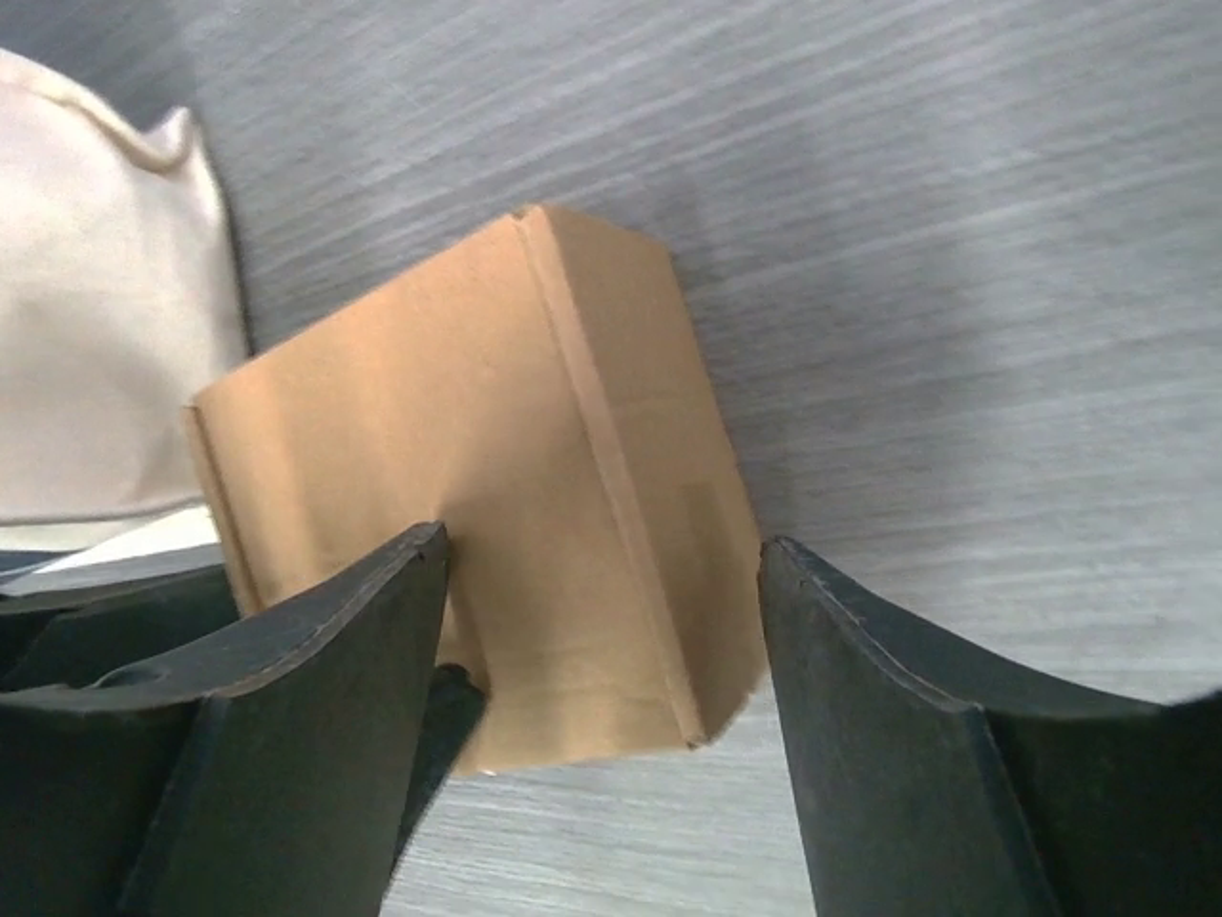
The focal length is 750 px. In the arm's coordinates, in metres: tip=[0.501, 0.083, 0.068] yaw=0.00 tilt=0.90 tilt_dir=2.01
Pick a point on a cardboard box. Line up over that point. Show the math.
Cardboard box: at (516, 392)
Going straight down, the gripper lands at: (599, 548)
Error right in the picture ≈ -0.008 m
Error up in the picture ≈ 0.031 m
Picture right, in the arm's axes = (cos(yaw), sin(yaw)) = (cos(0.00), sin(0.00)) = (1.000, 0.000)
Picture up, in the arm's axes = (-sin(yaw), cos(yaw)) = (0.000, 1.000)
Move = error right * picture right + error up * picture up = -0.008 * (1.000, 0.000) + 0.031 * (0.000, 1.000) = (-0.008, 0.031) m
New position = tip + move = (0.501, 0.083) + (-0.008, 0.031) = (0.493, 0.114) m
Distance to move = sqrt((-0.008)^2 + 0.031^2) = 0.032 m
Already lined up (within 0.02 m)? 0.032 >= 0.02, so no
